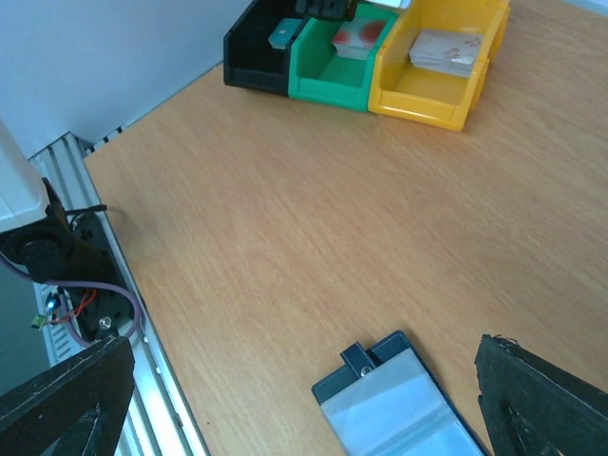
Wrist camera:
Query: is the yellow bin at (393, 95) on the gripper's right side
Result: Yes
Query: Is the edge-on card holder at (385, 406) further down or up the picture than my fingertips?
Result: The edge-on card holder at (385, 406) is further down in the picture.
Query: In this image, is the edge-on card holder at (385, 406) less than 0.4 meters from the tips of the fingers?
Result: Yes
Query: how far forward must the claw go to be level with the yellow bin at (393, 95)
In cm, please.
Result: Measured along the approach axis, the fingertips are short of the yellow bin at (393, 95) by 40.8 centimeters.
